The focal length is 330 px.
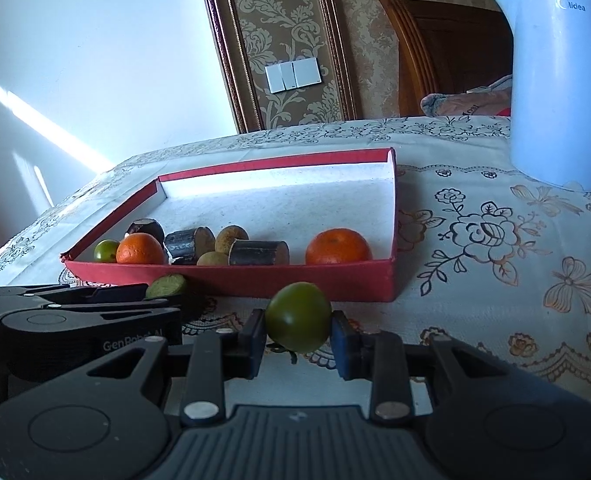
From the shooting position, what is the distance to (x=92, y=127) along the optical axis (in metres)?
0.841

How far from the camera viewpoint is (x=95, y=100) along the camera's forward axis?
0.809 metres

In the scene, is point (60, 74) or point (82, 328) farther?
point (60, 74)

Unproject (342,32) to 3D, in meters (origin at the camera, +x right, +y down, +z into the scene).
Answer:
(0.160, -0.714, 0.947)

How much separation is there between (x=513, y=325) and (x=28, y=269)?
55.9cm

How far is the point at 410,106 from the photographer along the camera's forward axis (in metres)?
1.108

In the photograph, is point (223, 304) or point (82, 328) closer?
point (82, 328)

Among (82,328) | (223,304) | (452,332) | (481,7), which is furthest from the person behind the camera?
(481,7)

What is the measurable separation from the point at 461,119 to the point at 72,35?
3.608ft

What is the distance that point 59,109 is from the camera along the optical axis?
2.524 feet

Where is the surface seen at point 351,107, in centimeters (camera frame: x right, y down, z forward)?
(19.8, -46.7, 106.8)

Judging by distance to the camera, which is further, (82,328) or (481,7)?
(481,7)

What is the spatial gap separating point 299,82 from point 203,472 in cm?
106.3

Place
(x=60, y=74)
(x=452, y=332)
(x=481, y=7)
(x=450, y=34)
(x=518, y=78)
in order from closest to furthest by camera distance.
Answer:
1. (x=452, y=332)
2. (x=518, y=78)
3. (x=60, y=74)
4. (x=450, y=34)
5. (x=481, y=7)

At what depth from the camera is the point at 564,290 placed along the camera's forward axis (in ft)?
0.522

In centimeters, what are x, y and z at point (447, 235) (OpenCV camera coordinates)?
(12.1, -0.3, 24.0)

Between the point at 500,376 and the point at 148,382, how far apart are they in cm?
8.2

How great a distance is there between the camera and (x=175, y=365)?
0.271 feet

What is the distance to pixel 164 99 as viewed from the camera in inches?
35.08

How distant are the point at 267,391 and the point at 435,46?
1.296 m

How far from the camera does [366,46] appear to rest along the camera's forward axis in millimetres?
1031

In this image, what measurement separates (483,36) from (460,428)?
163.0 cm

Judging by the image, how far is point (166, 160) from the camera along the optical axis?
2.174ft
